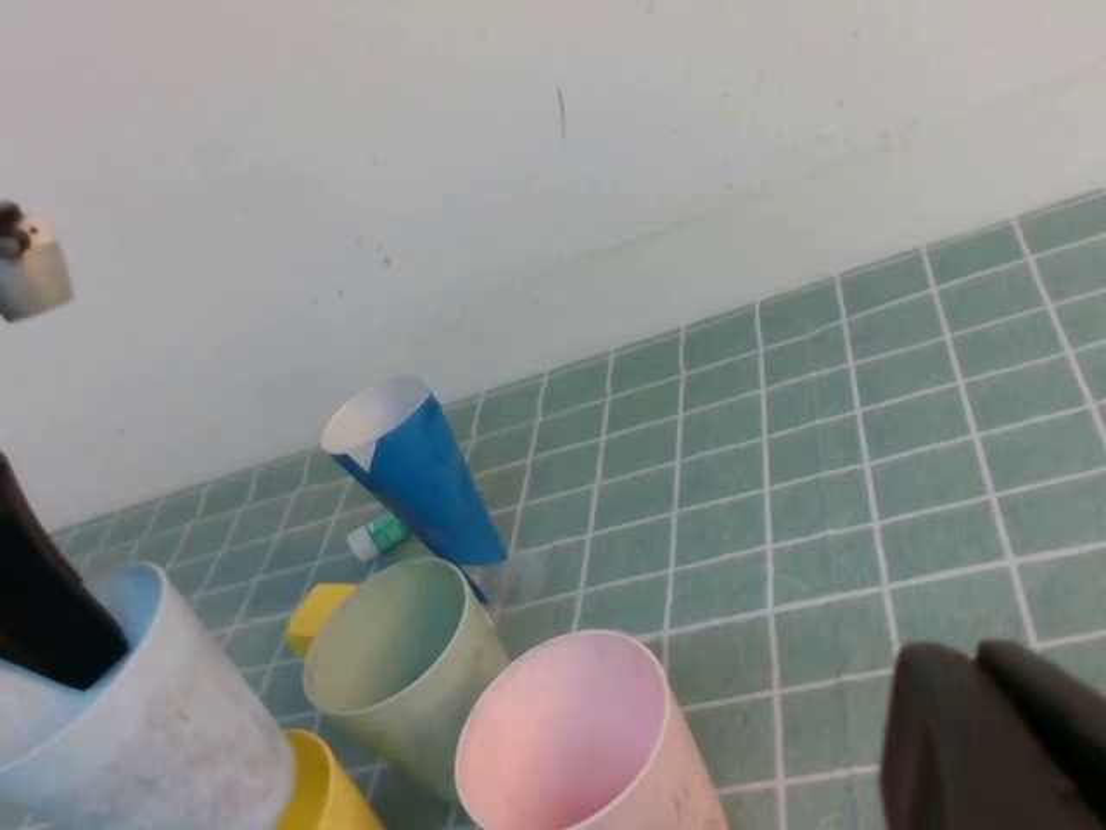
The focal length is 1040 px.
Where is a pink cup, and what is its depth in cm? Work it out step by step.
Location: (571, 746)
Edges: (462, 729), (688, 729)
Apparent size = 688 − 462 = 226 px
True size ≈ 7.9 cm
Depth = focal length × true size ÷ apparent size = 1040 × 7.9 ÷ 226 = 36.4 cm
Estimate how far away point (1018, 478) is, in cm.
45.9
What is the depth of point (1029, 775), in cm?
8.4
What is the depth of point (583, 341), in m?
0.701
